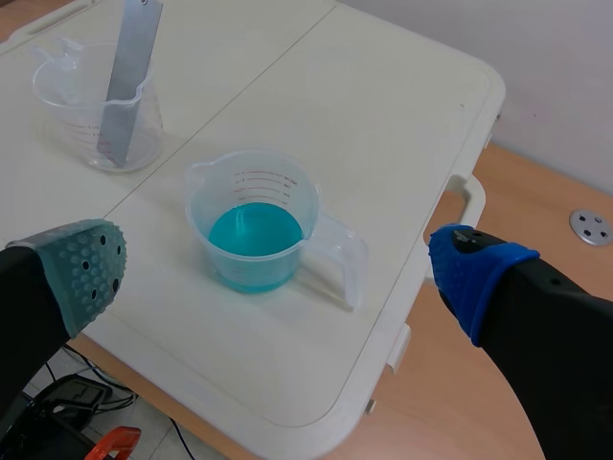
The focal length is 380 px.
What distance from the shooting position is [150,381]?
0.268 m

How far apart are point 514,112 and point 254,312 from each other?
636 mm

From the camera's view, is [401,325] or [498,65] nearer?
[401,325]

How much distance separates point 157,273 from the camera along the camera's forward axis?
308mm

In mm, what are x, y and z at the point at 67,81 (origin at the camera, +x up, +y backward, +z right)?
(131, -332, -220)

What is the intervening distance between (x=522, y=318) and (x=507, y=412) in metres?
0.512

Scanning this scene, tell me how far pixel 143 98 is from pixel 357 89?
0.242 m

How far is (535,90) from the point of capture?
2.098 ft

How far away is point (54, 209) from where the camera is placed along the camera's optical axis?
32.7 cm

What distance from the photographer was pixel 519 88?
0.652 m

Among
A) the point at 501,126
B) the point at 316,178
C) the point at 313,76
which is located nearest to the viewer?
the point at 316,178

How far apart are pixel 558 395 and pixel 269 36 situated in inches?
19.73

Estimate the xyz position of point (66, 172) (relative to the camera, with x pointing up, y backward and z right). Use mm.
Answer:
(52, -347, -230)

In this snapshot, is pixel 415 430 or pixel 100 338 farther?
pixel 415 430

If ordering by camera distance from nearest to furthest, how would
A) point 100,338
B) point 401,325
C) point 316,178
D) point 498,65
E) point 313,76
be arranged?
point 100,338 < point 401,325 < point 316,178 < point 313,76 < point 498,65

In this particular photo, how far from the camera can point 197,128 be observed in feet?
1.279

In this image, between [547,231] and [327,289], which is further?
[547,231]

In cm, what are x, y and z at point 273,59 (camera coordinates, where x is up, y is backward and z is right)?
(20.5, -45.5, -4.7)

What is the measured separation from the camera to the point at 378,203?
1.215 feet

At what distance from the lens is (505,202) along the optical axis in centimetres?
69.2

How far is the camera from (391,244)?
349mm

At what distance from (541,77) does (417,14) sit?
23.4cm

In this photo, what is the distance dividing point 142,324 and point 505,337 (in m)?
0.272
